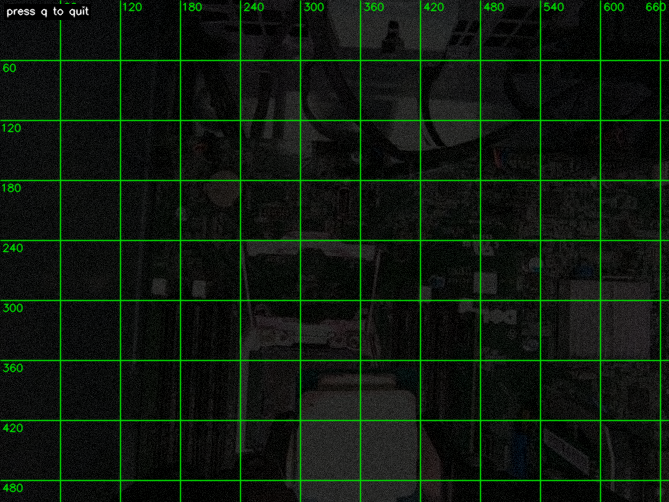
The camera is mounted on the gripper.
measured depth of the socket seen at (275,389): 9 in.
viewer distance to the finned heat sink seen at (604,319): 9 in.
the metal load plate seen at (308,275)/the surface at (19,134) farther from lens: The metal load plate seen at (308,275).
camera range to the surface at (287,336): 9 in.
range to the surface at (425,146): 10 in.
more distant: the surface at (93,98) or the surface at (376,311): The surface at (376,311).
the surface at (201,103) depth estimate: 10 in.
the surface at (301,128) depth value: 10 in.
